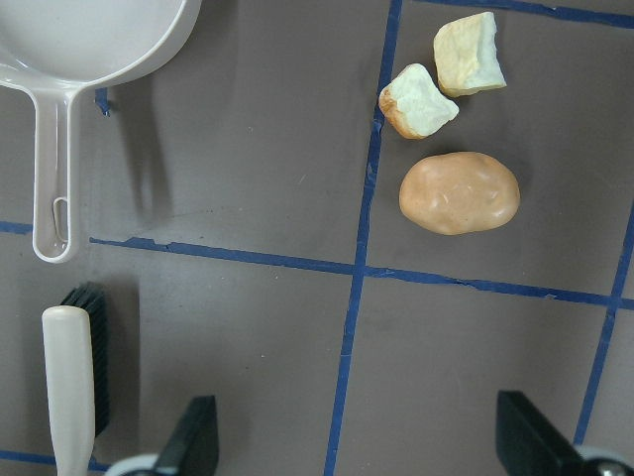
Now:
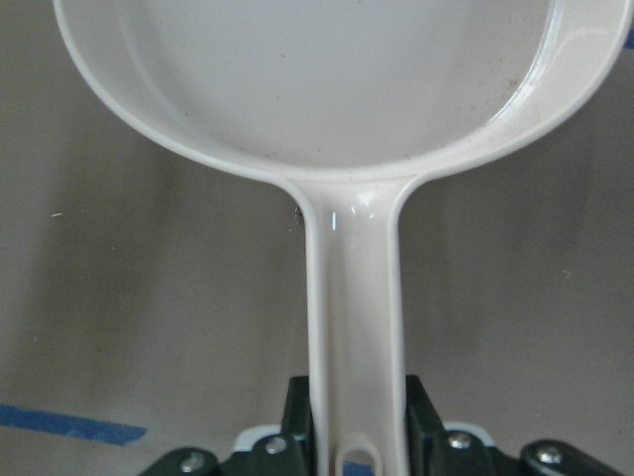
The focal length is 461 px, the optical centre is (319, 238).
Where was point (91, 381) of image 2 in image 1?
[2, 201]
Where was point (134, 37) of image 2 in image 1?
out of view
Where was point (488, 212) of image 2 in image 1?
[204, 91]
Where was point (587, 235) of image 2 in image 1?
[264, 101]
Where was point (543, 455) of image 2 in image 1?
on the gripper
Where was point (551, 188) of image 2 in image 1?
[240, 74]
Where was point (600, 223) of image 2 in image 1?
[271, 93]
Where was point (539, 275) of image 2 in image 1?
[237, 127]
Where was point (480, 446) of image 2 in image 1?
on the gripper
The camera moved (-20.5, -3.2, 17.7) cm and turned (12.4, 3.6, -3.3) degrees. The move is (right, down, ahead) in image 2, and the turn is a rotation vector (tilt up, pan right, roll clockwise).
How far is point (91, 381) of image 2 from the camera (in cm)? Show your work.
In image 1: (2, 201)
Lens distortion: small
Without the rotation = (2, 201) rotated by (-12.4, -3.6, 3.3) degrees = (-43, 282)
Parallax in x = -43 - 91 = -134 px
Pixels from centre = -43 - 319 = -362 px
Depth = (focal length * move right - pixels from centre * move ahead) / parallax = (461 * (-20.5) - (-362) * 17.7) / (-134) = (-9450.5 - (-6407.4)) / (-134) = -3043.1 / (-134) = 22.7 cm
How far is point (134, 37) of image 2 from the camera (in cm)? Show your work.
In image 1: out of view, so can't triangulate
Estimated depth ≈ 20.4 cm
